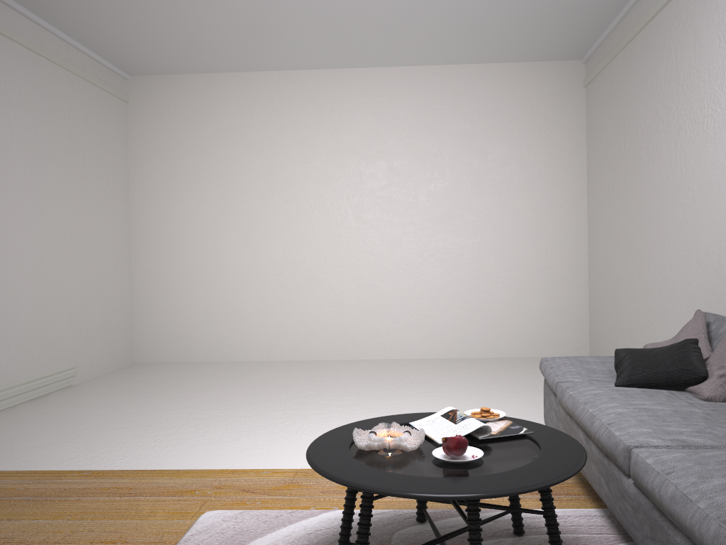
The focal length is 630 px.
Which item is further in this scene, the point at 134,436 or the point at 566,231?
the point at 566,231

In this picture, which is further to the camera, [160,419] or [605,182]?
[605,182]

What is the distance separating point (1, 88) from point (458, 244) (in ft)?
14.5

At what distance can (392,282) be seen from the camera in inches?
273

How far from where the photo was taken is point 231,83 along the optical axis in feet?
22.9

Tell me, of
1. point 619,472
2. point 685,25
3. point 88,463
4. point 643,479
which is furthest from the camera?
point 685,25

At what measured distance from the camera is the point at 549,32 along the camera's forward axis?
19.5ft

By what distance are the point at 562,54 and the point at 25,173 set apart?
523cm

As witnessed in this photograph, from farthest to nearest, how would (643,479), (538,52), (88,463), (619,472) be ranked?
(538,52), (88,463), (619,472), (643,479)

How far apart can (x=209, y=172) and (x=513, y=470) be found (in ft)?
19.4

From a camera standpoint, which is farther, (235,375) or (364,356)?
(364,356)

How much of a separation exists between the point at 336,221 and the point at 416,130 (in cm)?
133

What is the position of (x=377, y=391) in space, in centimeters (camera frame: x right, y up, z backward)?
(-9, -99, -526)

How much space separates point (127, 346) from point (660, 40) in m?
5.97

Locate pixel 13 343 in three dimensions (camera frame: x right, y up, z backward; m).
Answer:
(-2.97, -0.56, -4.97)

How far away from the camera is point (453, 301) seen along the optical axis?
691 centimetres

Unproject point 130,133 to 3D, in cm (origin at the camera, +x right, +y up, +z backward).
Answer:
(-288, 156, -704)

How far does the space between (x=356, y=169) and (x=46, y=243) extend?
3138 millimetres

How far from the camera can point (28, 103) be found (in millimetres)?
5224

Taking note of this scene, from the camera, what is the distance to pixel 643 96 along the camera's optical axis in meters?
5.10

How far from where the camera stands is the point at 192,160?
23.0 ft

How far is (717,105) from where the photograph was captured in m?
3.87

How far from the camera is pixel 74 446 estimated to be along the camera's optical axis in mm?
3824
